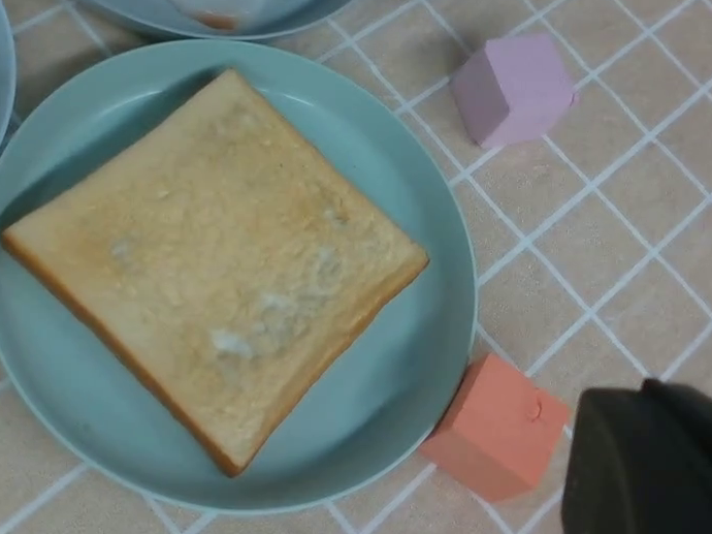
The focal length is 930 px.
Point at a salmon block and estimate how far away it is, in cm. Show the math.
Position in the image: (496, 442)
Edge pixels: (465, 487), (531, 380)
Size in the image = √((531 - 465)² + (487 - 380)²) = 126 px
True size ≈ 4.6 cm
Distance = focal length × true size / size in the image = 930 × 4.6 / 126 = 34.0 cm
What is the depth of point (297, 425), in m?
0.336
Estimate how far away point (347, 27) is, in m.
0.424
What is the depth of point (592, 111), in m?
0.441
